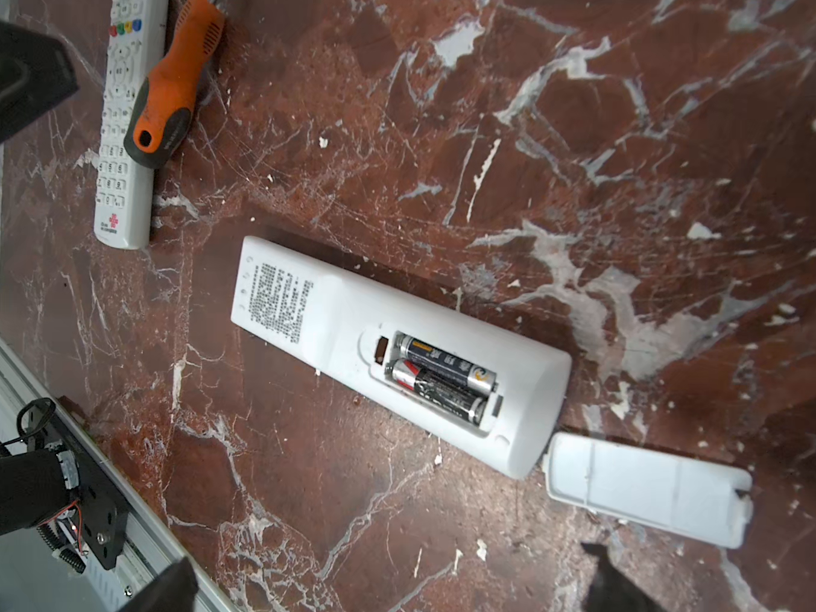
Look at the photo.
Gust hitting the white remote on its centre-facing side: would it move right or left in the photo?
left
Tapping the white remote on its right edge sends it which way, away from the centre or toward the centre of the image?
away from the centre
